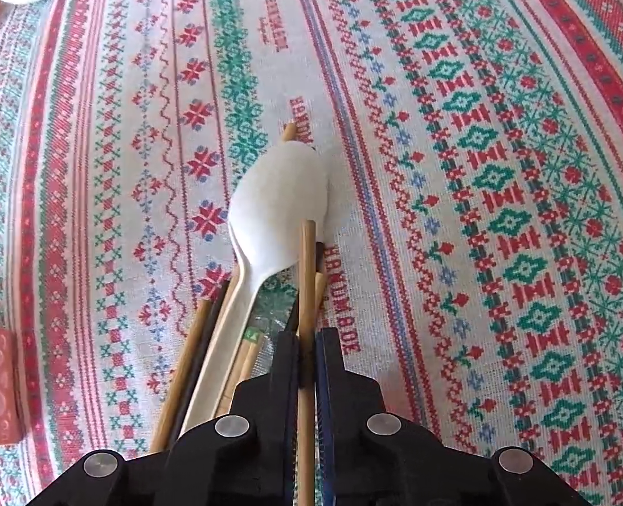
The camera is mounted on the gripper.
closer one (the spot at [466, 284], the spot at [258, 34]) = The spot at [466, 284].
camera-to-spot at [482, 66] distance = 0.157 m.
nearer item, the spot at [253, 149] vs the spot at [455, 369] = The spot at [455, 369].
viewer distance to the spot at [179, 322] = 0.169 m.
